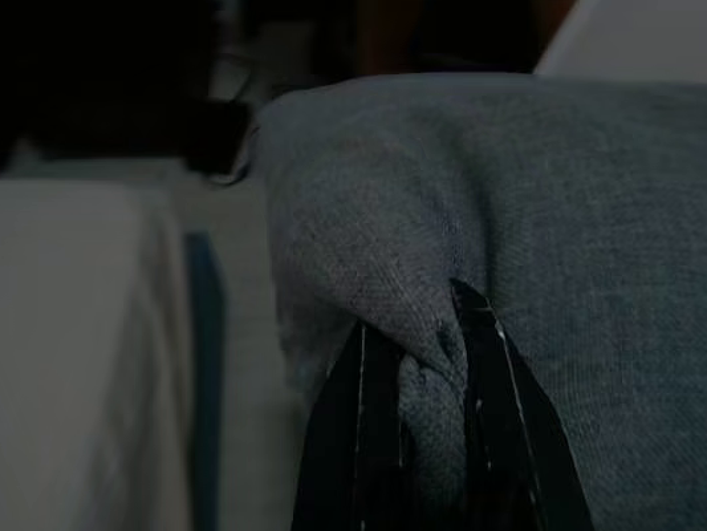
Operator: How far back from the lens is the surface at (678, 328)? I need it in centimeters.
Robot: Approximately 10.0 cm
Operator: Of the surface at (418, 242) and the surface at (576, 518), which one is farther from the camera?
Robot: The surface at (418, 242)
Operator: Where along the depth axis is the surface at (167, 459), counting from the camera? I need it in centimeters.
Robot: Approximately 62.4 cm
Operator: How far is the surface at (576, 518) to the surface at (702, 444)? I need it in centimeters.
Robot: Approximately 4.2 cm
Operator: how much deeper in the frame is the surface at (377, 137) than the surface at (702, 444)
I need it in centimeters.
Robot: Approximately 3.6 cm
